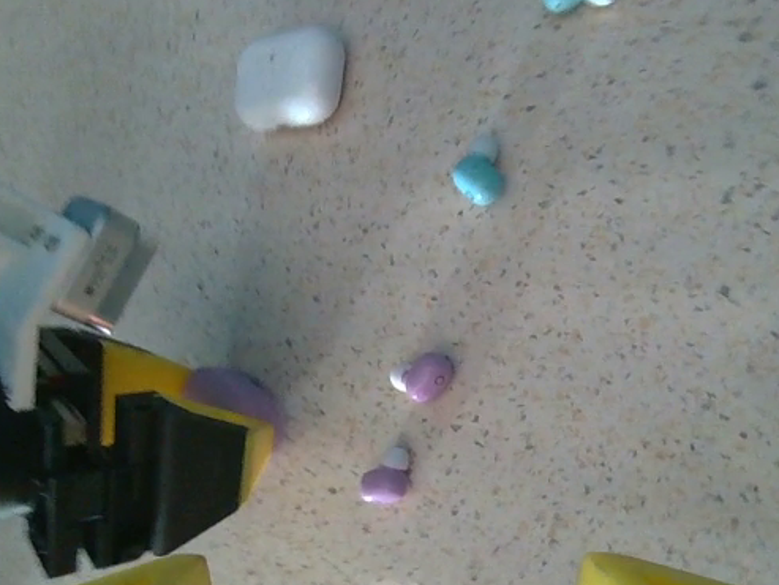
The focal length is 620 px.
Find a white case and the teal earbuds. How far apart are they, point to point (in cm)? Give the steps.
White case: at (289, 78), depth ~ 28.2 cm
Teal earbuds: at (479, 177), depth ~ 23.9 cm
Gap across the image ~ 9.9 cm
Depth gap = 28.2 - 23.9 = 4.3 cm
Straight-line distance = sqrt(gap across the image**2 + depth gap**2) = sqrt(9.9**2 + 4.3**2) = 10.8 cm
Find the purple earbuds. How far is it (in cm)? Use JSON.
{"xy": [384, 479], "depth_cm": 26.0}
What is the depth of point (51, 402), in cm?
21.8
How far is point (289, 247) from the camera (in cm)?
30.6
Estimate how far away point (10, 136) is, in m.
0.46
